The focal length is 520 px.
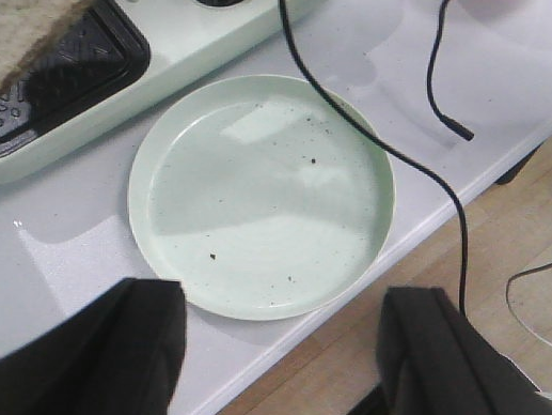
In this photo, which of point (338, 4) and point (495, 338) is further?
point (495, 338)

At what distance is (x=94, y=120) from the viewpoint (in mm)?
346

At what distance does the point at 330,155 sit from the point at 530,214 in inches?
37.82

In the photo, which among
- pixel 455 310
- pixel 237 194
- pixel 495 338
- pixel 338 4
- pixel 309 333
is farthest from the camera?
pixel 495 338

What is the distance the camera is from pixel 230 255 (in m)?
0.360

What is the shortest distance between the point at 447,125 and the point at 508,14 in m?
0.130

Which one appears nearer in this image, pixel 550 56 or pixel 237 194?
pixel 237 194

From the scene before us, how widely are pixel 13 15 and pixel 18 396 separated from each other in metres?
0.239

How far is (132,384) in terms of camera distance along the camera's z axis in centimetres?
8.3

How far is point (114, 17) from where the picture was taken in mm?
367

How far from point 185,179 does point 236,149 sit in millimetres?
44

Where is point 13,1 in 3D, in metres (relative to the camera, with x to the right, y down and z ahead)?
(-0.127, -0.099, 0.256)

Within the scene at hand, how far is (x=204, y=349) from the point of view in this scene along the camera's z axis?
0.342 meters

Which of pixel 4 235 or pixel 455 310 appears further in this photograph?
pixel 4 235

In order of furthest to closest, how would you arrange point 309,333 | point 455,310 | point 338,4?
point 338,4 > point 309,333 > point 455,310

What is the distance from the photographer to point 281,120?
1.314 feet

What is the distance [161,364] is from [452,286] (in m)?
1.116

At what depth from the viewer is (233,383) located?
336 mm

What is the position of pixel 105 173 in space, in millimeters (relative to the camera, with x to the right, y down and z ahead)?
(-125, -25, 388)

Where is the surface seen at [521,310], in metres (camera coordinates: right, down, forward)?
(0.518, 0.217, 1.106)

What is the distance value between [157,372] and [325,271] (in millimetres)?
273

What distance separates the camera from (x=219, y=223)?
0.369 m

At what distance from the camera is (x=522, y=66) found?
0.426 metres
